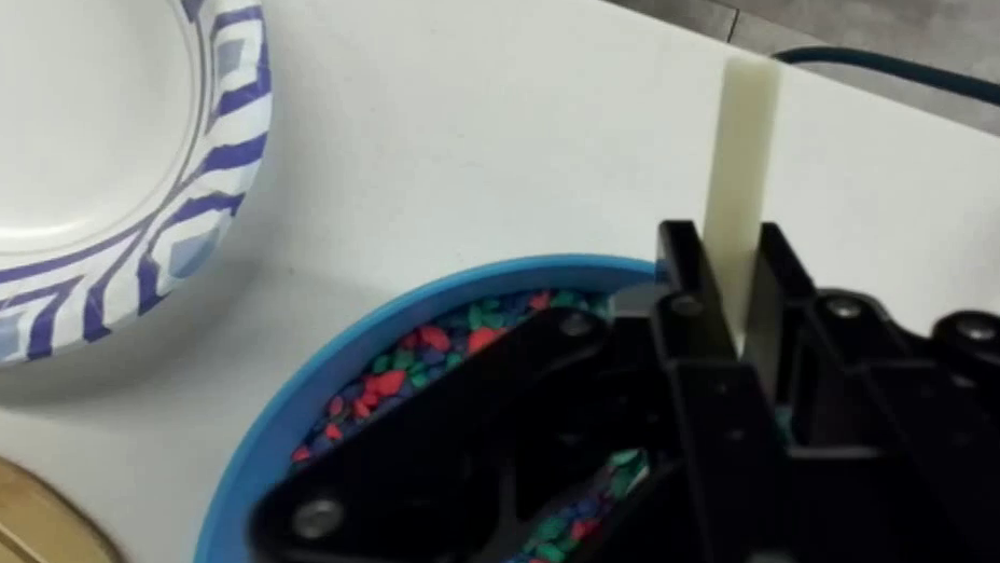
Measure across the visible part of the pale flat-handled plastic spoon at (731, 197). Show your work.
Real size: about 1.1 cm
Endpoints: (706, 194), (764, 202)
Apparent size = sqrt((764 - 706)^2 + (202 - 194)^2) = 59 px
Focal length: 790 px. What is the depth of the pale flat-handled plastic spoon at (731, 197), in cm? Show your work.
Distance = focal length * real size / apparent size = 790 * 1.1 / 59 = 14.7 cm
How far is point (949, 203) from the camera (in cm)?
27.5
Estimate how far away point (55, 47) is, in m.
0.222
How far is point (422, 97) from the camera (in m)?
0.242
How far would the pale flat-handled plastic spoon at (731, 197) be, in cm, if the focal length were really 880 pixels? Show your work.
Distance = focal length * real size / apparent size = 880 * 1.1 / 59 = 16.4 cm
